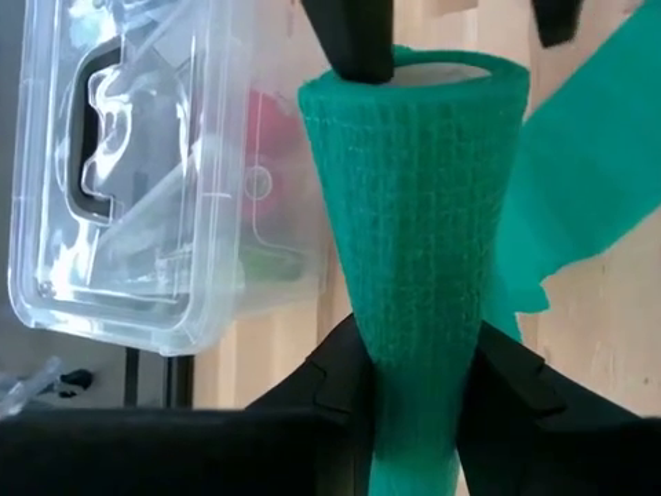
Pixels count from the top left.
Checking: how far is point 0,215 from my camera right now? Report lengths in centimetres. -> 234.2 cm from the camera.
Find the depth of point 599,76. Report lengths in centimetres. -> I'd say 28.8 cm.
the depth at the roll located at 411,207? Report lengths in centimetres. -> It's about 6.2 cm away.
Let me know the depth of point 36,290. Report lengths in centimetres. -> I'd say 31.8 cm.
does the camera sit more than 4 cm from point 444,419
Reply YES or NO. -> YES
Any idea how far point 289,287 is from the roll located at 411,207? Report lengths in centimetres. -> Around 28.7 cm, point to point.
